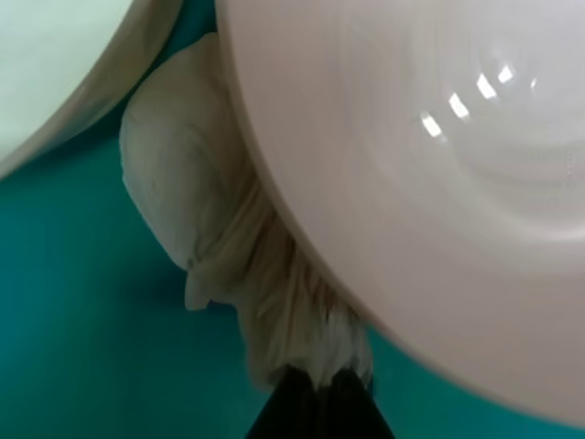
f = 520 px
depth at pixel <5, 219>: 0.12 meters
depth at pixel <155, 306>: 0.12 meters
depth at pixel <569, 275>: 0.10 meters
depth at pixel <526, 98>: 0.10 meters
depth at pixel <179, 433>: 0.12 meters
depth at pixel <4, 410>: 0.13 meters
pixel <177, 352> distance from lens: 0.12 meters
